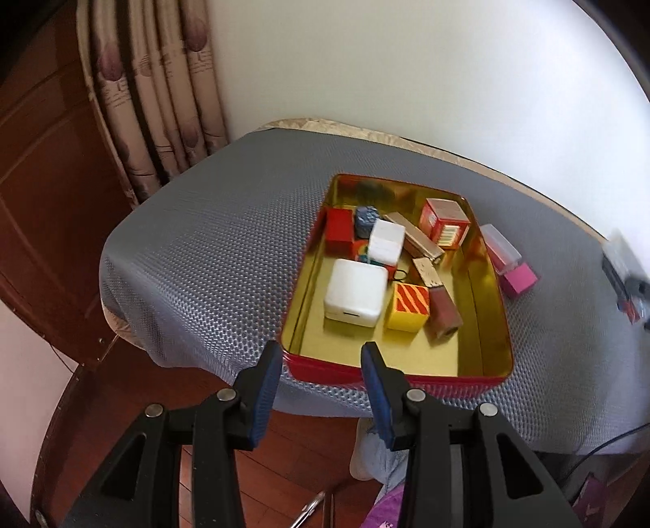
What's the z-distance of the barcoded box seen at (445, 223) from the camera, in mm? It's roughly 242 mm from the lens.
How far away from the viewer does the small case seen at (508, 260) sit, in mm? Roughly 237 mm.
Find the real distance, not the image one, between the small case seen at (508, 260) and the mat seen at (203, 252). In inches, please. 14.2 in or so.
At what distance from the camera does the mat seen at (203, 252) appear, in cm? About 26.7 cm.
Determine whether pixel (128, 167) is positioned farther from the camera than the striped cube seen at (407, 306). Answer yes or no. Yes
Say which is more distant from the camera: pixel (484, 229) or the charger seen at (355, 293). Pixel (484, 229) lies farther out.
